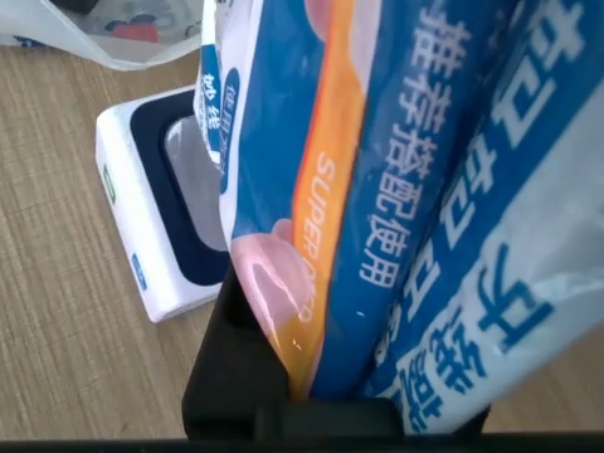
For this image, determine the depth of the spot at pixel [53, 116]. (in inches)
roughly 7.9 inches
is the spot at pixel [74, 277] closer than 3 inches to the camera
nope
Which of the spot at pixel [30, 317] and the spot at pixel [151, 82] is at the front, depth-wise?
the spot at pixel [30, 317]
